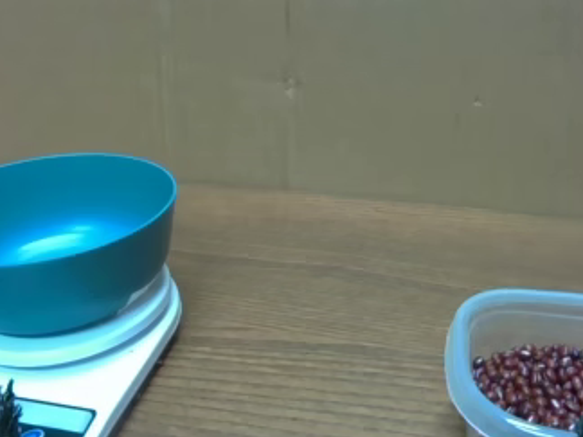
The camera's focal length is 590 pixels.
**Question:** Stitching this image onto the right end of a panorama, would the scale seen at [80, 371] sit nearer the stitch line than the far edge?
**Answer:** yes

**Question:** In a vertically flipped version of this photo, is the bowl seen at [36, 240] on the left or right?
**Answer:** left

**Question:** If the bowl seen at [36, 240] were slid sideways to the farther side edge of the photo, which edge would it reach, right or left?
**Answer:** right

